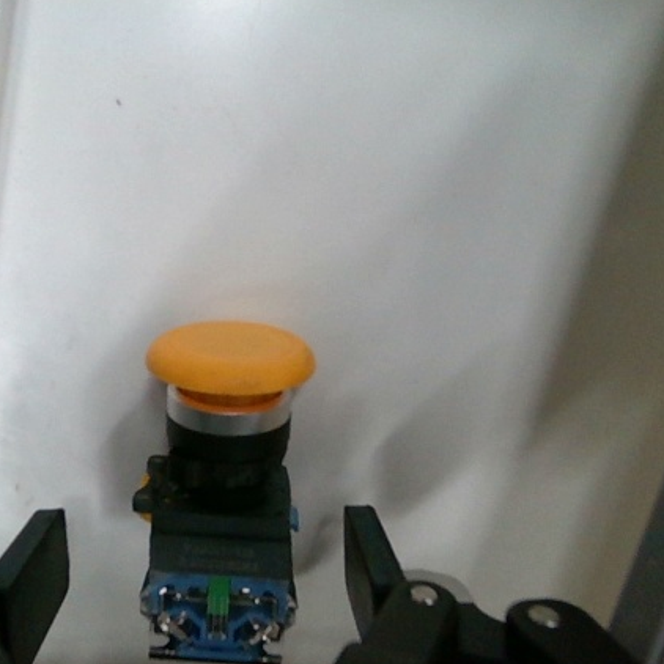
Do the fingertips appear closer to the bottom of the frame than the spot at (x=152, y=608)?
No.
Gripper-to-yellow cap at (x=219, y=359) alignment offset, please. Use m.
Correction is 0.005 m right and 0.052 m up.
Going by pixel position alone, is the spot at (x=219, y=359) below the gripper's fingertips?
No.
